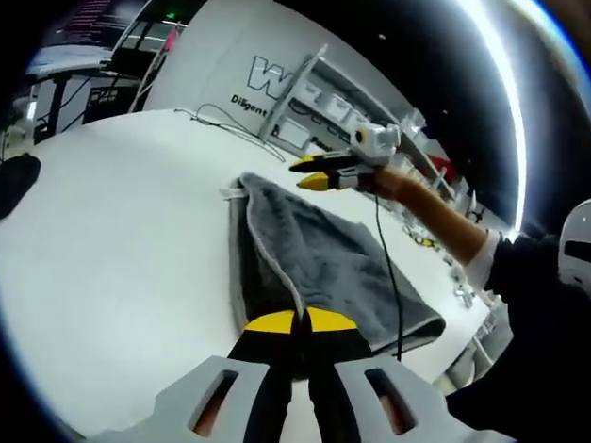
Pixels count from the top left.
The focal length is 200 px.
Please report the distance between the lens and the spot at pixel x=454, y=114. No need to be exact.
That's 226 centimeters.
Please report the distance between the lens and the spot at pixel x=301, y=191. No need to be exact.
That's 53 centimeters.
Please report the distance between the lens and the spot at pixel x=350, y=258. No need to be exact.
That's 28 centimeters.
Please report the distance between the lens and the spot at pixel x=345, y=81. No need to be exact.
That's 202 centimeters.
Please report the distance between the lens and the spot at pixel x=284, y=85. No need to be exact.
That's 230 centimeters.
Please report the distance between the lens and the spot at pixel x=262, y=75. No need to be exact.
That's 217 centimeters.
